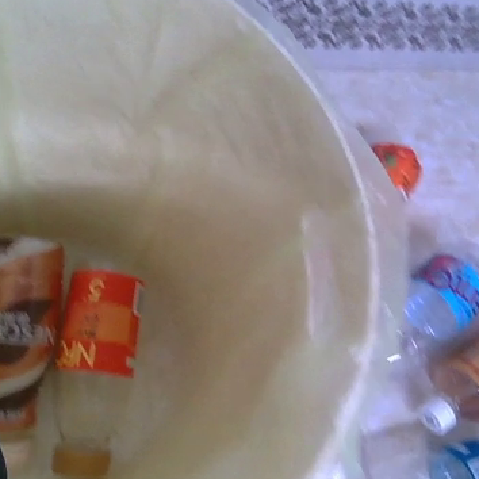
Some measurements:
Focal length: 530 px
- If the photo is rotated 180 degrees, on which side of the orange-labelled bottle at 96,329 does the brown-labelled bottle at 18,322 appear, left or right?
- Right.
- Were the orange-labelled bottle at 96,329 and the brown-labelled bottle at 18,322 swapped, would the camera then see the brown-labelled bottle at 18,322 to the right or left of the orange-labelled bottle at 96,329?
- Right.
